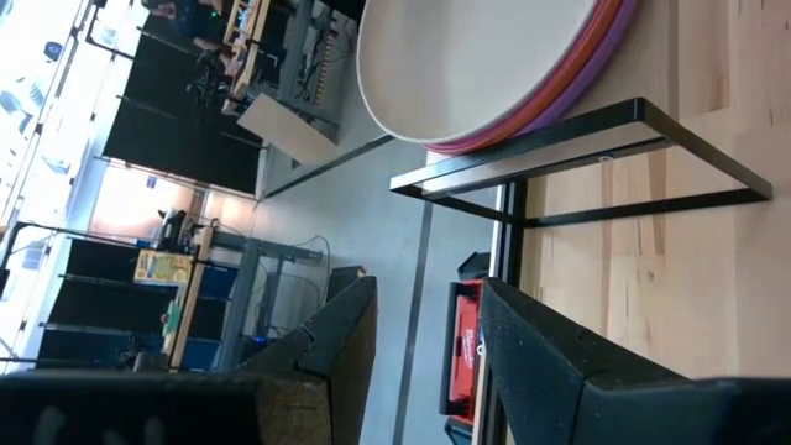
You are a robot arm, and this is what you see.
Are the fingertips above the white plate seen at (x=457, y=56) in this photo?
no
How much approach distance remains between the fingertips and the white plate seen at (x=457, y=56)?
0.242 metres
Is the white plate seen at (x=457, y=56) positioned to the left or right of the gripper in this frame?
right
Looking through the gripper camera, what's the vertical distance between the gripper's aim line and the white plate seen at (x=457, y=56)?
up: 0.074 metres
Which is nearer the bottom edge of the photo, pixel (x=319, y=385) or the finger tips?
pixel (x=319, y=385)
